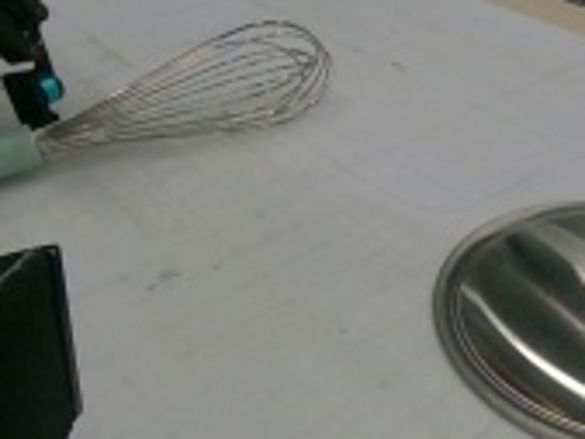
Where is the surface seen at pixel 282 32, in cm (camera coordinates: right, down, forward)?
(-0.6, -13.4, 54.7)

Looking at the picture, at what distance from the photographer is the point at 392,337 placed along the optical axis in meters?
0.29

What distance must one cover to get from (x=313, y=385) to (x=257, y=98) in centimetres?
23.7

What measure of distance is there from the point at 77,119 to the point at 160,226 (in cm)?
11.9

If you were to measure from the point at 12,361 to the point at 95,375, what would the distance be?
8.56 inches

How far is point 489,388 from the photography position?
25.8cm

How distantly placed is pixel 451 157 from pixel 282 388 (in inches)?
6.89

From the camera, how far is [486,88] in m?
0.45

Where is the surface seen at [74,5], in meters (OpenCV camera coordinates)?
(-0.173, -0.172, 0.621)

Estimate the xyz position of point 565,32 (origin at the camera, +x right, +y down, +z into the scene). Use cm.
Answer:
(19.1, -13.0, 51.4)

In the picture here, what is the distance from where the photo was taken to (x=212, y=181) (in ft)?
1.28

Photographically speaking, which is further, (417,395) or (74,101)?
(74,101)

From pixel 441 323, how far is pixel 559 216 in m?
0.09

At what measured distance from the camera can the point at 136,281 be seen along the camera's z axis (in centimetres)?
32.8

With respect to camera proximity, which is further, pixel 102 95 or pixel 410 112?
pixel 102 95

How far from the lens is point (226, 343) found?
0.29 m

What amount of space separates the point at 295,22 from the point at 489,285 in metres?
0.33

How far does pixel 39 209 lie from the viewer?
38.2 cm

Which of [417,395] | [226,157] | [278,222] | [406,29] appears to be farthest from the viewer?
[406,29]

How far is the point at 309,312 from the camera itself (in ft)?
0.99

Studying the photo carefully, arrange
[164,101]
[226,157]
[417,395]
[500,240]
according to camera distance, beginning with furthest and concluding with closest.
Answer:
[164,101] > [226,157] > [500,240] > [417,395]

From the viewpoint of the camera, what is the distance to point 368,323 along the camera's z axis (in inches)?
11.57

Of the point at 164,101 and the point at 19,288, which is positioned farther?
the point at 164,101
